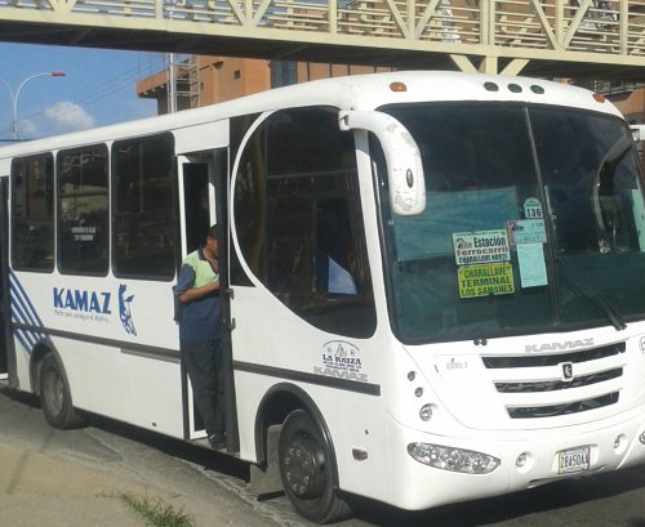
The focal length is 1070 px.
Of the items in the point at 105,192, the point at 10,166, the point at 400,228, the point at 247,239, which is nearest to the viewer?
the point at 400,228

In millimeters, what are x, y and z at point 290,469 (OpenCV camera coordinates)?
(-211, 1375, 7110)

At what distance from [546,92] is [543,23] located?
1552 centimetres

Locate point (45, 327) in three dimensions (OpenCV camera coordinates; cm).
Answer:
(-277, 65, 1078)

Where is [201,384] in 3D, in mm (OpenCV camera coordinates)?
(-896, 901, 7958)

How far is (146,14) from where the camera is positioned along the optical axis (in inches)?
751

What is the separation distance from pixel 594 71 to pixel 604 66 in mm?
630

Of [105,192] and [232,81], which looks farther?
[232,81]

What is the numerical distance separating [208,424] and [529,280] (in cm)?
283

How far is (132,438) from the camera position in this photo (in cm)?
1043

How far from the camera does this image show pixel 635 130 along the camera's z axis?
7.52 meters

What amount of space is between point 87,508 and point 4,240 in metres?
5.33

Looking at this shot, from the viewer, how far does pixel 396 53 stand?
69.8ft

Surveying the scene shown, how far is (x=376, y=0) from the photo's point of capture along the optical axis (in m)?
20.7

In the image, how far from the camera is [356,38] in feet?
65.7

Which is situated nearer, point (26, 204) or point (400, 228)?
point (400, 228)

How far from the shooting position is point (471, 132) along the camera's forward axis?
6.54 metres

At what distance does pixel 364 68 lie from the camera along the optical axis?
4155cm

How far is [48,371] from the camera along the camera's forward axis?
35.9ft

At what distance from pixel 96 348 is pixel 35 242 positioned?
5.81 ft

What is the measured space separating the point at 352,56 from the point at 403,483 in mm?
16416

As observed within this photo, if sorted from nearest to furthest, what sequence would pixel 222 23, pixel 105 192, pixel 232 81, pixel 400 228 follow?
pixel 400 228 < pixel 105 192 < pixel 222 23 < pixel 232 81

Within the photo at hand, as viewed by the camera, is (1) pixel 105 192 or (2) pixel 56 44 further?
(2) pixel 56 44
